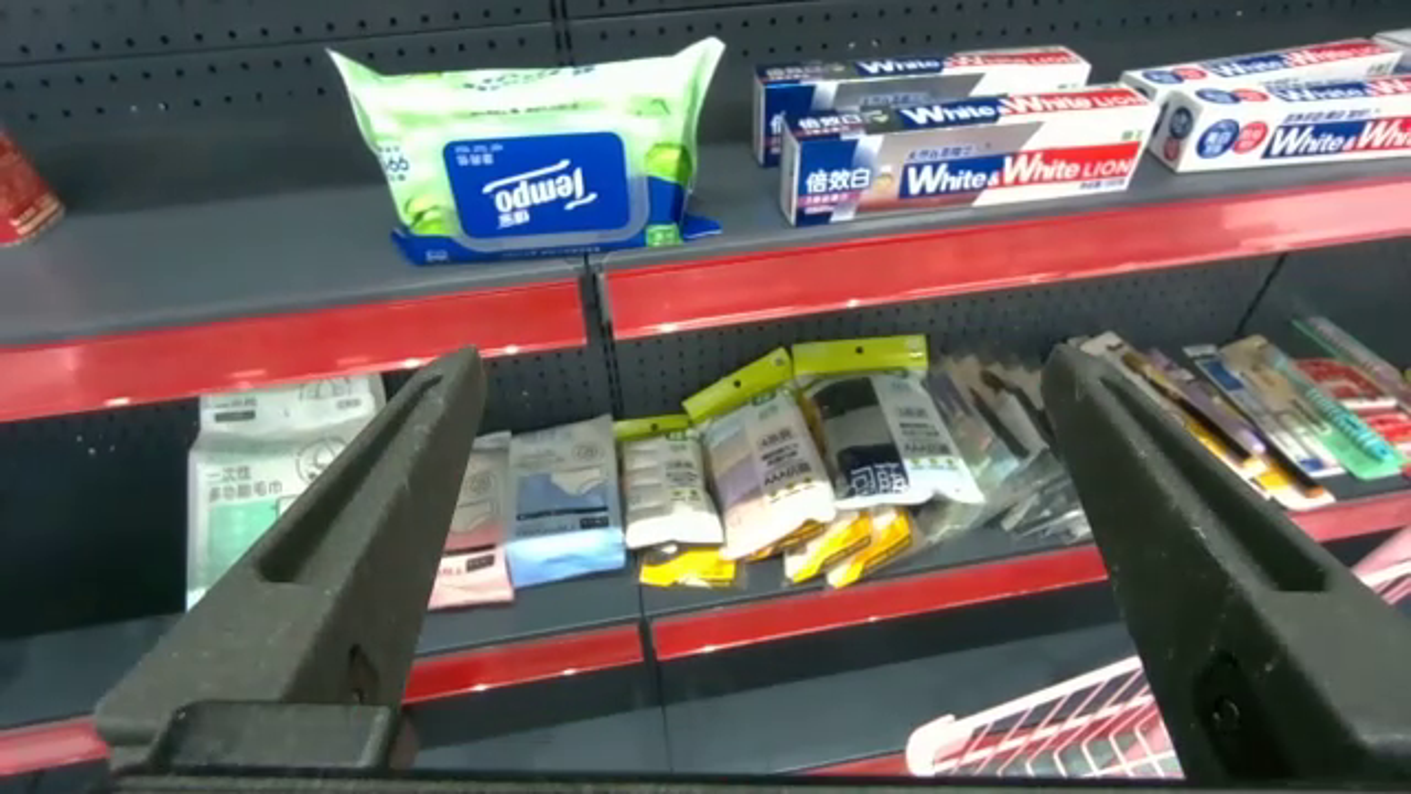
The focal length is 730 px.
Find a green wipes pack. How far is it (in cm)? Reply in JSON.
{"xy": [536, 157], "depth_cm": 39.3}
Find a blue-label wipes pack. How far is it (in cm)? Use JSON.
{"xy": [816, 87], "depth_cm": 48.4}
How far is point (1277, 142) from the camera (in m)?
0.48
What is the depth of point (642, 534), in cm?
75.2
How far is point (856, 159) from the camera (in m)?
0.43
